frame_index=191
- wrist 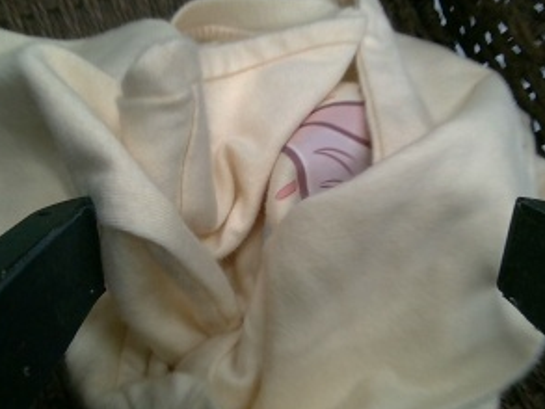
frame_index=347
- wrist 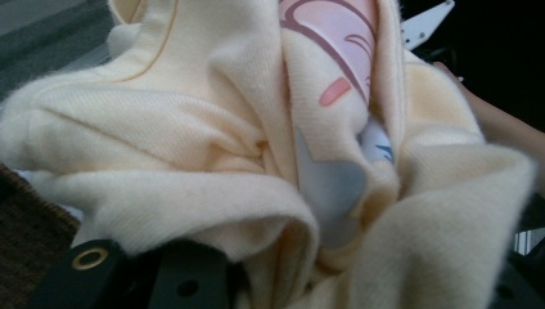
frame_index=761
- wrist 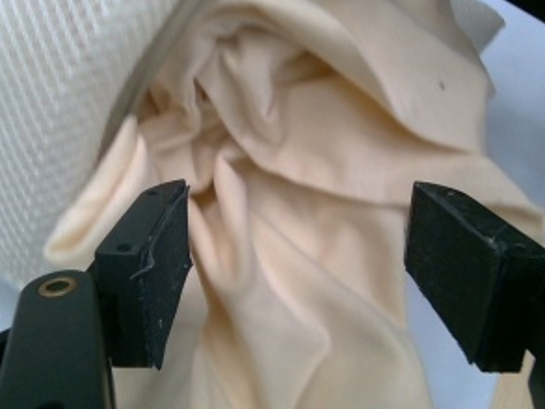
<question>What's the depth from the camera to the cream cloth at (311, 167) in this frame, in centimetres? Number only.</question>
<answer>17.3</answer>
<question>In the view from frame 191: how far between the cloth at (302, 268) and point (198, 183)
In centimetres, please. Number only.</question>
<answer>3.7</answer>
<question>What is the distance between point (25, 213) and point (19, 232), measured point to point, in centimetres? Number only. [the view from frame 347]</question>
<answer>2.2</answer>
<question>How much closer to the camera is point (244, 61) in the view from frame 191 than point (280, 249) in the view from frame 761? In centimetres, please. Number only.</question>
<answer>3.0</answer>
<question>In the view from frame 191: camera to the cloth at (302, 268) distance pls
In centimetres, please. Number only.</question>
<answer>10.3</answer>
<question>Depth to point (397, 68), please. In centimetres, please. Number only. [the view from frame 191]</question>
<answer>14.6</answer>
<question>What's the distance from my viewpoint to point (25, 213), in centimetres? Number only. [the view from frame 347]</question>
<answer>32.1</answer>
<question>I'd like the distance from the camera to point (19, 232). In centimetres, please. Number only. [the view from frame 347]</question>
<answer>31.2</answer>
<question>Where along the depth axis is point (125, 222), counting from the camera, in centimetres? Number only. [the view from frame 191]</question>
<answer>8.2</answer>
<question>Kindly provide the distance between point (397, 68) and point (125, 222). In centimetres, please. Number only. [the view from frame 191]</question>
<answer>11.1</answer>
